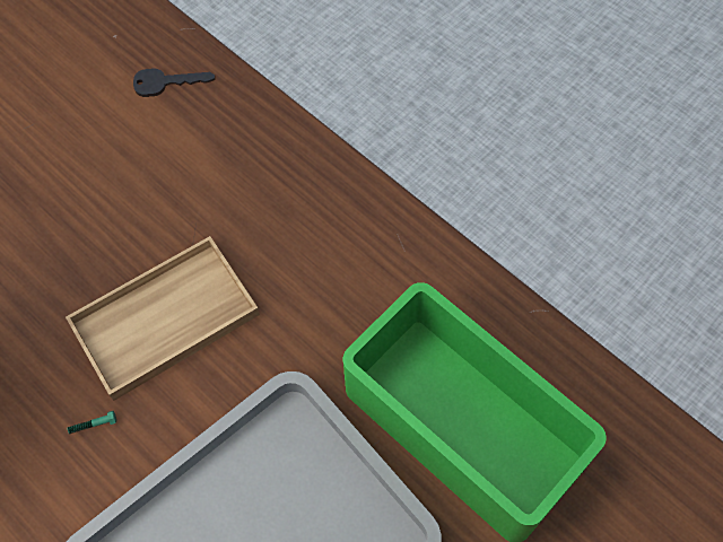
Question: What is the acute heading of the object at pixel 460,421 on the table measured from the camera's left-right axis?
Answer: 43 deg

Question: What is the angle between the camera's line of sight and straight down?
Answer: 26 deg

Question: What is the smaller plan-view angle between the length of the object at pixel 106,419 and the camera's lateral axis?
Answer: 18 deg

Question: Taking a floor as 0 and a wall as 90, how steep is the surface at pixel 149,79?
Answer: 0 deg

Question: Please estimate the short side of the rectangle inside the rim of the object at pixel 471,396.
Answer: 5.1 centimeters

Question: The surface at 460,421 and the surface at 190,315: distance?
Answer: 15.7 centimeters

